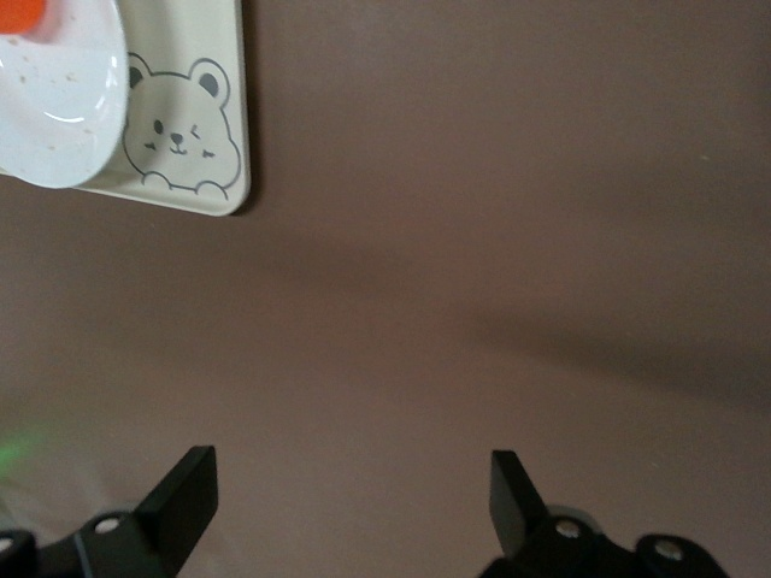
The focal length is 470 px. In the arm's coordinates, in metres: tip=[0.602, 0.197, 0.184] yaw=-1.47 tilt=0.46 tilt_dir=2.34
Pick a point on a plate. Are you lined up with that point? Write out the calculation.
Plate: pixel (63, 69)
Where the gripper would land: (465, 279)
Gap right in the image ≈ -0.335 m
Gap up in the image ≈ 0.144 m
Image right, in the arm's axes = (cos(yaw), sin(yaw)) = (cos(-1.47), sin(-1.47)) = (0.101, -0.995)
Image up, in the arm's axes = (-sin(yaw), cos(yaw)) = (0.995, 0.101)
Move = gap right × image right + gap up × image up = -0.335 × (0.101, -0.995) + 0.144 × (0.995, 0.101) = (0.109, 0.348) m
Target = tip + move = (0.602, 0.197) + (0.109, 0.348) = (0.711, 0.545) m
Distance to move = √(0.109² + 0.348²) = 0.365 m
Lined up (within 0.02 m)? 0.365 ≥ 0.02, so no
